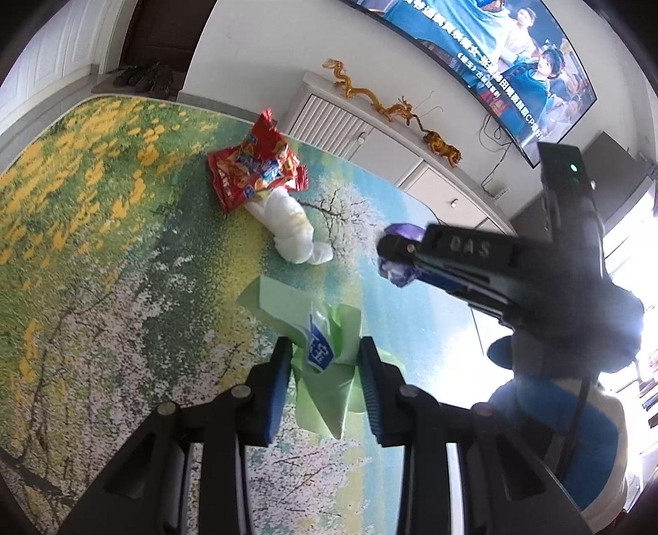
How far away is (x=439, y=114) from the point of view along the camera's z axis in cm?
104.8

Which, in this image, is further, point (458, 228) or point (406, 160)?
point (406, 160)

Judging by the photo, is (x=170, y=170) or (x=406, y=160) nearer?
(x=170, y=170)

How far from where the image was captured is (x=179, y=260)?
0.143 meters

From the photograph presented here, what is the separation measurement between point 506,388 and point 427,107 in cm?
138.9

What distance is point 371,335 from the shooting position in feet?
0.623

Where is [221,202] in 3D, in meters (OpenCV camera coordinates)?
(-0.078, -0.056, 0.172)

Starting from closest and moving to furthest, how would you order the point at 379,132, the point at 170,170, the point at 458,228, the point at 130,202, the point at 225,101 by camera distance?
1. the point at 458,228
2. the point at 130,202
3. the point at 170,170
4. the point at 379,132
5. the point at 225,101

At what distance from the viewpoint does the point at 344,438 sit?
0.135 meters

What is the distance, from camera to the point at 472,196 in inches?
46.13

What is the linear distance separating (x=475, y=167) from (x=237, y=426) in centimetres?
177.3

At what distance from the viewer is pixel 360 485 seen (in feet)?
0.392

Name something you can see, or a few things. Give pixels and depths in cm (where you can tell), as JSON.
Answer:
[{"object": "pale green wrapper", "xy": [329, 395], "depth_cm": 10.6}, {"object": "blue-and-white sleeve", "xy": [535, 412]}, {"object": "crumpled white tissue", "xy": [288, 231], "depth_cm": 16.8}, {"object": "purple wrapper", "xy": [395, 272], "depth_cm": 17.8}, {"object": "landscape-printed tabletop", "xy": [103, 288]}, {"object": "red snack bag", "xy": [255, 169], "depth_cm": 17.3}]

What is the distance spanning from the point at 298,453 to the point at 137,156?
26.5cm

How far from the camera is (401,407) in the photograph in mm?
74

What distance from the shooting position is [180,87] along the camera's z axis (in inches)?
36.90

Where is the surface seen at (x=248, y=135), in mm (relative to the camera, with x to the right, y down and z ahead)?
(-61, -113, 172)

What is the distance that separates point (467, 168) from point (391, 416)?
171.8 centimetres
